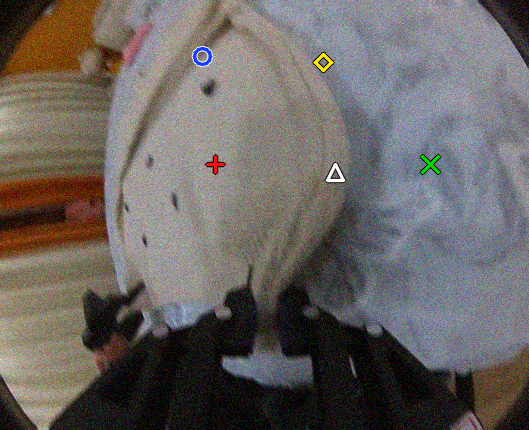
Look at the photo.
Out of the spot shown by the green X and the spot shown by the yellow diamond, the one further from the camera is the spot shown by the yellow diamond.
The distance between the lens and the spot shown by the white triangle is 8.8cm.
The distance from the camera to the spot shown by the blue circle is 17.2cm.
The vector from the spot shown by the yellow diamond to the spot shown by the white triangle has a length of 8.7cm.
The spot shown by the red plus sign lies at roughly 16.6cm from the camera.
